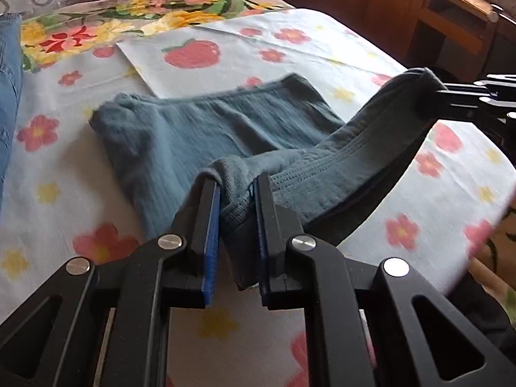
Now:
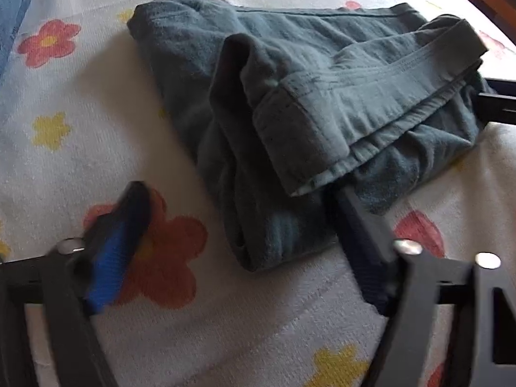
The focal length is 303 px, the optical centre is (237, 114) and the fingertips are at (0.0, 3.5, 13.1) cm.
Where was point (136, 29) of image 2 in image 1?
[94, 126]
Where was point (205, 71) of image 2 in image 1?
[134, 152]
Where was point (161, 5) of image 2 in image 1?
[108, 110]
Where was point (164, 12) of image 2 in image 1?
[110, 114]
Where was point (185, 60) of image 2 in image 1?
[122, 145]
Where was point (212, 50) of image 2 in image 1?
[138, 139]
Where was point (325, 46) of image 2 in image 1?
[219, 122]
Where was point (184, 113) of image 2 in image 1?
[125, 177]
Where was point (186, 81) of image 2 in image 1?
[124, 158]
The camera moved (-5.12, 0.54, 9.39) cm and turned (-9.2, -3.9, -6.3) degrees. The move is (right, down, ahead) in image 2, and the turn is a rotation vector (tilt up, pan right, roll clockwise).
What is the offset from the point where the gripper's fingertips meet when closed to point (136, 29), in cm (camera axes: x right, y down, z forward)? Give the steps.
In image 1: (94, 126)
Lens distortion: too large to triangulate
Depth ≈ 17.2 cm
Right of the camera ≈ -6.1 cm
Down from the camera ≈ -5.1 cm
From the fingertips = (right, down, depth) − fingertips = (-6.1, -5.1, 17.2) − (0.0, 3.5, 13.1) = (-6.1, -8.6, 4.1) cm
If I closed now, would that point be between the fingertips? no
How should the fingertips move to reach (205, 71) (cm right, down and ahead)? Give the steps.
In image 1: (134, 152)
Lens distortion: too large to triangulate
Depth ≈ 13.6 cm
Right of the camera = (x − centre x) × depth / focal length = (205 − 237) × 13.6 / 303 = -1.4 cm
Down from the camera = (y − centre y) × depth / focal length = (71 − 114) × 13.6 / 303 = -1.9 cm
From the fingertips = (right, down, depth) − fingertips = (-1.4, -1.9, 13.6) − (0.0, 3.5, 13.1) = (-1.4, -5.4, 0.5) cm
If I closed now, would that point be between the fingertips? no
